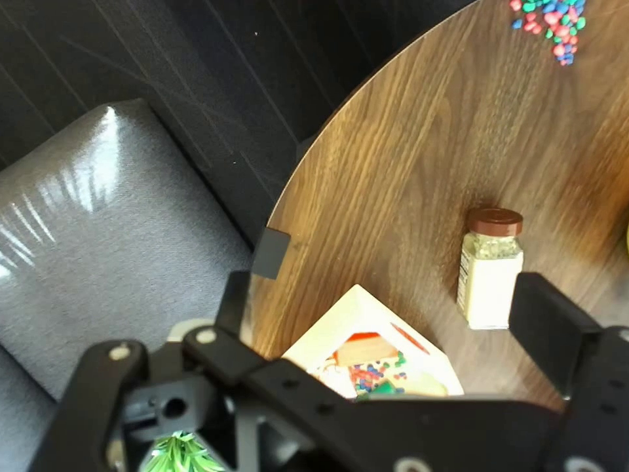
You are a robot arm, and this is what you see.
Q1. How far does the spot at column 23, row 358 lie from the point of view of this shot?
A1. From the viewpoint of this photo, the spot at column 23, row 358 is 1247 mm away.

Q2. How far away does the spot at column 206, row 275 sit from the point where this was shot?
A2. The camera sees the spot at column 206, row 275 at a depth of 1192 mm.

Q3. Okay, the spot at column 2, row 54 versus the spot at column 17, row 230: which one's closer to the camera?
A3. Measured from the camera, the closer of the spot at column 2, row 54 and the spot at column 17, row 230 is the spot at column 17, row 230.

